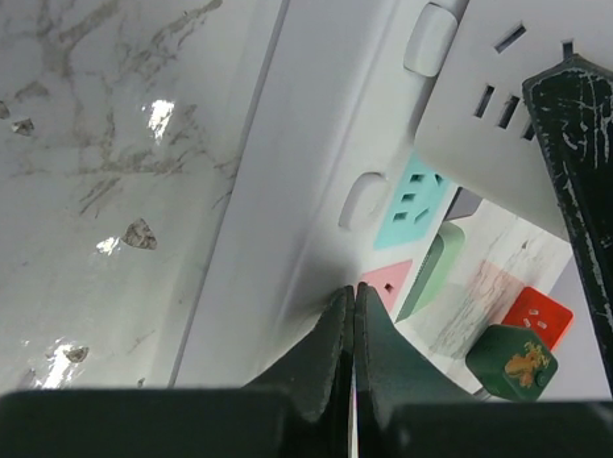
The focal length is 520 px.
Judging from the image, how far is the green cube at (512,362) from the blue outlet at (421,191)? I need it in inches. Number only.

14.3

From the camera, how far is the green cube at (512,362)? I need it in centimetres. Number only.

47.2

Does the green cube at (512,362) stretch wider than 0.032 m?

yes

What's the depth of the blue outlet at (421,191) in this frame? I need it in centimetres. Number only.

15.6

